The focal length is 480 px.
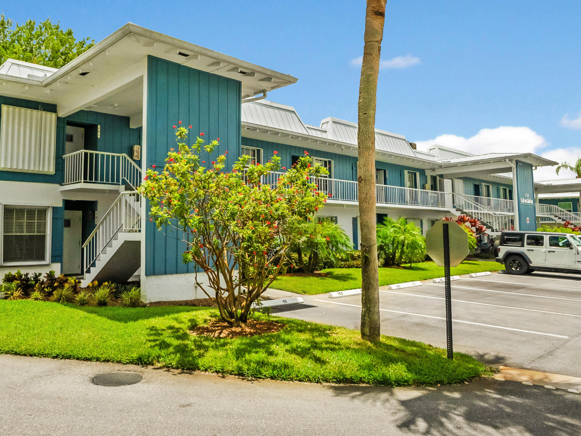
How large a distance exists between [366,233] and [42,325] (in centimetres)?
601

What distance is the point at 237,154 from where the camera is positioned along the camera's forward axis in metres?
13.0

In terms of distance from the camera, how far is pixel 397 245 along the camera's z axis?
21.7 meters

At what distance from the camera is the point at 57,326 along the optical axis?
832cm

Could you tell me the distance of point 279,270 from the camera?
9239 mm

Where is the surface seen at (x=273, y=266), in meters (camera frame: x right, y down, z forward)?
(-0.37, 0.97, 9.74)

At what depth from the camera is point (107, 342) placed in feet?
24.5

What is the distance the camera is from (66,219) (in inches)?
588

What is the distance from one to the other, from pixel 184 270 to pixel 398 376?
6660 millimetres

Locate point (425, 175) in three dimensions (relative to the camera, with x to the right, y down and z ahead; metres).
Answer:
(8.20, -2.67, 30.37)

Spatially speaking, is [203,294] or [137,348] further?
[203,294]

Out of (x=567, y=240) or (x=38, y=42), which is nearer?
(x=567, y=240)

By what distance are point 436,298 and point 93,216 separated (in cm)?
1082

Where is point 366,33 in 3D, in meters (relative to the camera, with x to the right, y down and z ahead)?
(1.25, -3.10, 7.97)

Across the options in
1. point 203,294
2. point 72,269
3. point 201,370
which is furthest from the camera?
point 72,269

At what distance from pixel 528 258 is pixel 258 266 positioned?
15864 millimetres

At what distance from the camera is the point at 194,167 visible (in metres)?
9.20

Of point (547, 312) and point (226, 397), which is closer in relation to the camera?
point (226, 397)

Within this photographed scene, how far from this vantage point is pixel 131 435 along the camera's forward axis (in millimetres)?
4413

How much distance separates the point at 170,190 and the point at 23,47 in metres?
26.8

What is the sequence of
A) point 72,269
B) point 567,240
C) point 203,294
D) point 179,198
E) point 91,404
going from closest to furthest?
point 91,404 < point 179,198 < point 203,294 < point 72,269 < point 567,240

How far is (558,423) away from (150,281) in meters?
8.27

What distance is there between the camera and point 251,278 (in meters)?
8.84
